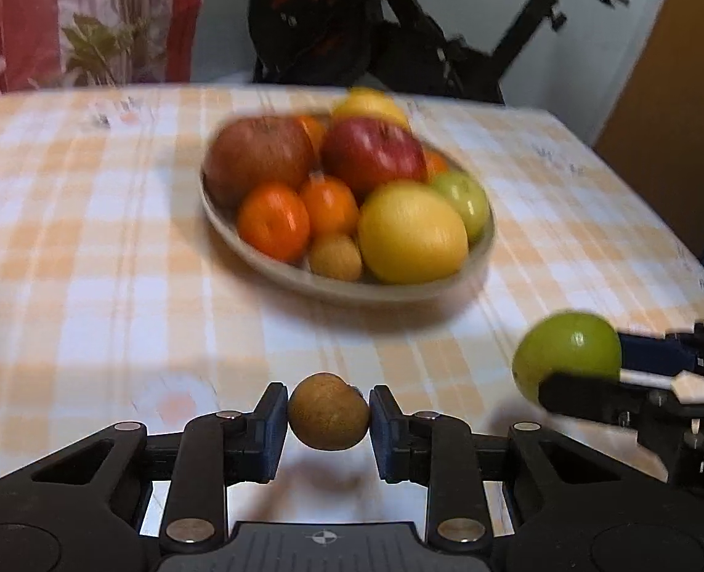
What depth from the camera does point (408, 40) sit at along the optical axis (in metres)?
1.117

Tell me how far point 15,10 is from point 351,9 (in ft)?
2.958

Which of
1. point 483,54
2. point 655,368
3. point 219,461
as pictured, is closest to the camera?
point 219,461

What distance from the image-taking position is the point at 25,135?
0.976 ft

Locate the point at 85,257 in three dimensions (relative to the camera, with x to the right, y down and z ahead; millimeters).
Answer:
(-153, -17, 233)

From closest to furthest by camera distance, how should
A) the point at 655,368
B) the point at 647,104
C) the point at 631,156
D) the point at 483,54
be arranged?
1. the point at 655,368
2. the point at 647,104
3. the point at 631,156
4. the point at 483,54

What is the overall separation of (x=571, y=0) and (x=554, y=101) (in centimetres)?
33.6

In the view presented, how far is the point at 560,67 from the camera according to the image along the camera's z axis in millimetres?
1180

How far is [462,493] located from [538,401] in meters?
0.123

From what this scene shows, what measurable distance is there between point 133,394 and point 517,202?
330 mm

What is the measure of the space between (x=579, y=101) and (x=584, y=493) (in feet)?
4.779

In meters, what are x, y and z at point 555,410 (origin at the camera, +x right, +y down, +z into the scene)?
(0.079, 0.048, 0.161)

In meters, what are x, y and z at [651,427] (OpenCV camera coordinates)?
(0.103, 0.048, 0.127)

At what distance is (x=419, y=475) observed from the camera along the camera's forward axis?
0.339ft

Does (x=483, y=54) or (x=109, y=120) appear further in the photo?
(x=483, y=54)

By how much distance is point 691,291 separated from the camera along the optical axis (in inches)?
14.07

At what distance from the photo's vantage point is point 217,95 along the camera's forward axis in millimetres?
400

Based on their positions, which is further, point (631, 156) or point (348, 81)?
point (348, 81)

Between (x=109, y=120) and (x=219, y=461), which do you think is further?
(x=109, y=120)

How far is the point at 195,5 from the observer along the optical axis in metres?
0.832

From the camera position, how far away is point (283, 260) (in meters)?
0.247

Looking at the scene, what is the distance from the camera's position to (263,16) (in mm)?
1257

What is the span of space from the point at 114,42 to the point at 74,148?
1.841ft
